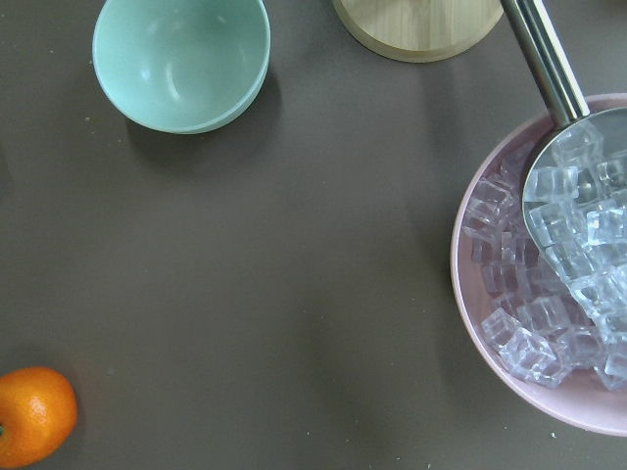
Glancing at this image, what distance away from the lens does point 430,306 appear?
364mm

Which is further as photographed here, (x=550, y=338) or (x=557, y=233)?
(x=550, y=338)

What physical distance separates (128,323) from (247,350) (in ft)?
0.341

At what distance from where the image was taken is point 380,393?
363 millimetres

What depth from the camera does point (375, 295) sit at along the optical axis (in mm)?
368

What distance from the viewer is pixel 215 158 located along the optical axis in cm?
38.7

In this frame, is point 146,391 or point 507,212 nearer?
point 507,212

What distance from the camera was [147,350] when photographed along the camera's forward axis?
0.381 metres

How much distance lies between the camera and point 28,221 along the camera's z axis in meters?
0.396

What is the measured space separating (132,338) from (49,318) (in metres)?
0.077

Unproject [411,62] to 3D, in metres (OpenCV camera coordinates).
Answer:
(0.081, -0.143, 0.377)

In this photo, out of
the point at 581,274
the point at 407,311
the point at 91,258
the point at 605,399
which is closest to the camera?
the point at 581,274

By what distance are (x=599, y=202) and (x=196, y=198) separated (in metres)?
0.295

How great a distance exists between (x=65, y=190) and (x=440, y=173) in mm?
322

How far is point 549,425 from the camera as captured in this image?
1.150ft

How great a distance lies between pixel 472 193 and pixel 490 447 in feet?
0.672

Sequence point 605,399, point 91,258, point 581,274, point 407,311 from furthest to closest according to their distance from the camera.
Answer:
point 91,258
point 407,311
point 605,399
point 581,274

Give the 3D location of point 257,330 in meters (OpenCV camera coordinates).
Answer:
(-0.048, 0.080, 0.374)

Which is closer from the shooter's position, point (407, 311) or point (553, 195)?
point (553, 195)

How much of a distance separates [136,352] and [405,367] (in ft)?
0.732

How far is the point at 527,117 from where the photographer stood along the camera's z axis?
1.207 ft

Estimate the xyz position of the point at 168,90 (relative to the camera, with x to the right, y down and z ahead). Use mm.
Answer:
(-123, -120, 380)

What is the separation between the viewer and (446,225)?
1.204ft
